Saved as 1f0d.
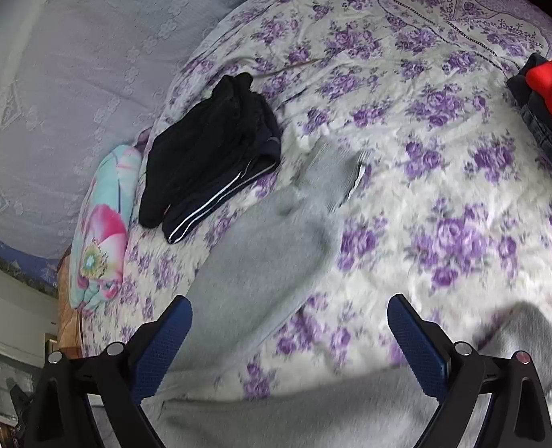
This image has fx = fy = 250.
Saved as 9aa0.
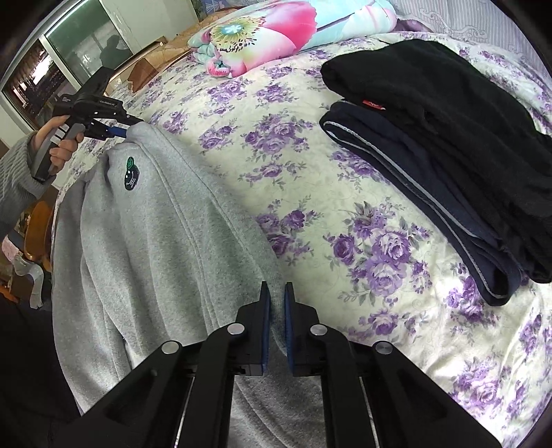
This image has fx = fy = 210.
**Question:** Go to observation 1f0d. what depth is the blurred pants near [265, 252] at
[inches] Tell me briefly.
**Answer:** Looks like 9.2 inches.

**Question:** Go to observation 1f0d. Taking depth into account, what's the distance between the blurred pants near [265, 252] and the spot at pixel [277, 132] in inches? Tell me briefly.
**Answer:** I'd say 8.0 inches.

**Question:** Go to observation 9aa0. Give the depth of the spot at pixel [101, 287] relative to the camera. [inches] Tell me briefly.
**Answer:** Close to 6.5 inches.

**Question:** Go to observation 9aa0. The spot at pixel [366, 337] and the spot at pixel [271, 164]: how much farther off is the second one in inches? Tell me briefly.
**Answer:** Just about 3.0 inches.

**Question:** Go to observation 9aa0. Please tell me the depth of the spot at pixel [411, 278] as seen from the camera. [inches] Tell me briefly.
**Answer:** Roughly 5.0 inches from the viewpoint.

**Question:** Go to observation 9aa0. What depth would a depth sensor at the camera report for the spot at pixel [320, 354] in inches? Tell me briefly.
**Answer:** Its depth is about 2.7 inches.

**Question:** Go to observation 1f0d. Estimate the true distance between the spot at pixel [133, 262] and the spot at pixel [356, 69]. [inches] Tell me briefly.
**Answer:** Around 23.0 inches.

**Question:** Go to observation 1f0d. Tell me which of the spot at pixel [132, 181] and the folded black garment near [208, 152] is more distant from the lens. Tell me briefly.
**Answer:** It would be the spot at pixel [132, 181].

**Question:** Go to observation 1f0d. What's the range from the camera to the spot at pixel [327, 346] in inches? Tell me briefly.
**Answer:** Maybe 7.7 inches.

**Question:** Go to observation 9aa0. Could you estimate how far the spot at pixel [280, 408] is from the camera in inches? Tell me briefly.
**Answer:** The camera is 4.4 inches from the spot at pixel [280, 408].

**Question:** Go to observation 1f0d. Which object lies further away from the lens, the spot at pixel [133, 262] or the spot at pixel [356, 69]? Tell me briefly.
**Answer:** The spot at pixel [133, 262] lies farther out.

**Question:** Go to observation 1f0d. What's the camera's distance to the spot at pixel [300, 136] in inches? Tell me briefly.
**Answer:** The camera is 12.2 inches from the spot at pixel [300, 136].

